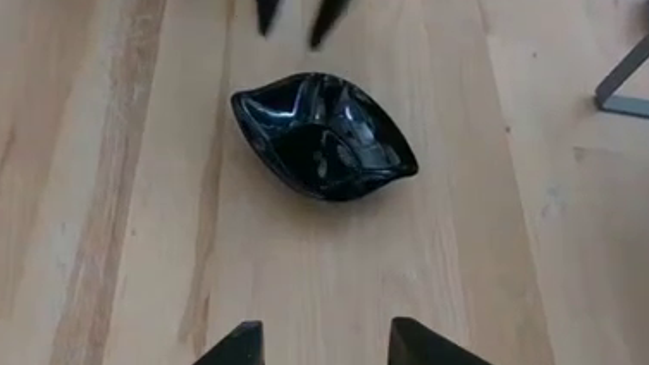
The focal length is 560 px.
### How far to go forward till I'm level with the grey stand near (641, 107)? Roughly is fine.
About 32 cm.

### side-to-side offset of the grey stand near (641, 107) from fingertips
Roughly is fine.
Just about 26 cm to the right.

